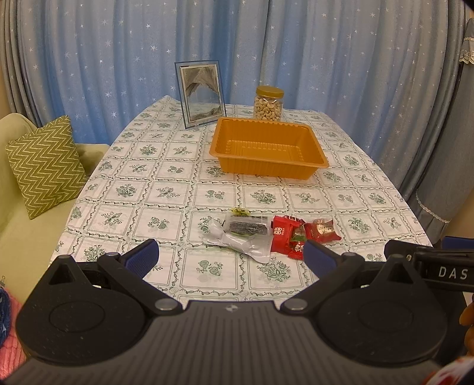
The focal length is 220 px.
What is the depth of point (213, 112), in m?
0.72
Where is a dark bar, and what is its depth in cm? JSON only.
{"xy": [247, 228], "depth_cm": 36.9}
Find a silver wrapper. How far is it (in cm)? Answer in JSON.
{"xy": [237, 244], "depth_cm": 34.3}
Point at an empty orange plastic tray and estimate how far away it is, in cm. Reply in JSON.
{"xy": [268, 164], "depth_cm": 48.2}
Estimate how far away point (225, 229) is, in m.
0.37
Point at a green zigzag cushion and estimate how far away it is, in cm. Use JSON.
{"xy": [44, 167], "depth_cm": 72.8}
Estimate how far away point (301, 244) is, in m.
0.35
